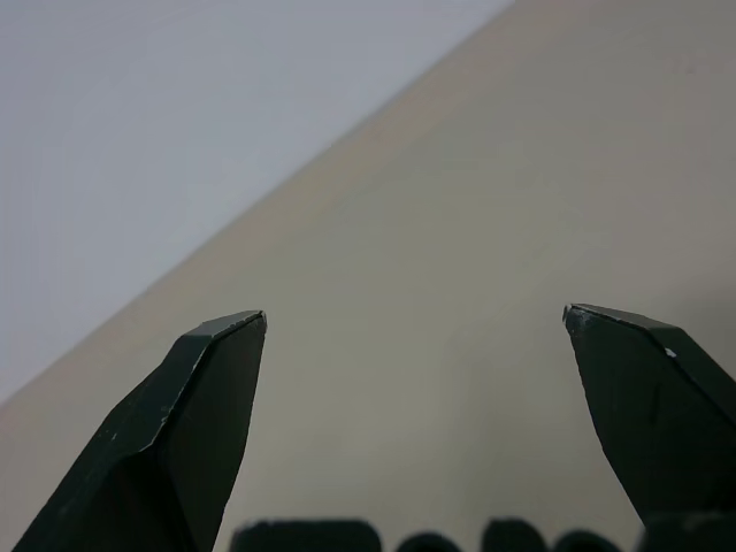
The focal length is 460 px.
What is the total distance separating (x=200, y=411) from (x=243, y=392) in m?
0.019

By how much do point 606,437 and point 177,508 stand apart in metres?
0.076

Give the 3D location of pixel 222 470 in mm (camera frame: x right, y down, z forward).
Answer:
(-23, 32, 74)

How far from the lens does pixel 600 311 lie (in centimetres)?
9.2

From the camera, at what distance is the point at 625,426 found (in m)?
0.080

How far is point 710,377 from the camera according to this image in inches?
2.59

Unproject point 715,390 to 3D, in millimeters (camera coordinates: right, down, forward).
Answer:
(50, 16, 64)

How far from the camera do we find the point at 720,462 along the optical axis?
0.201 ft

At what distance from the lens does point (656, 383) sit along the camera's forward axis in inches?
2.84

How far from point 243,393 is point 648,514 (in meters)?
0.073

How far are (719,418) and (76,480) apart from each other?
0.084m

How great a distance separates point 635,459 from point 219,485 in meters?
0.070

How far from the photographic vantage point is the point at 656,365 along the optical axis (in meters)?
0.072

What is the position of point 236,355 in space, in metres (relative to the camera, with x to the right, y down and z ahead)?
(-0.023, 0.015, 0.083)

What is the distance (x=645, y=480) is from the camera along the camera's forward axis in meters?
0.075

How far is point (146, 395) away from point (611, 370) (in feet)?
0.264

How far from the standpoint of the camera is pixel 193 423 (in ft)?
0.213

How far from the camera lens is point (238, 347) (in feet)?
0.279

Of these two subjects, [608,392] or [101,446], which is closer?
[101,446]
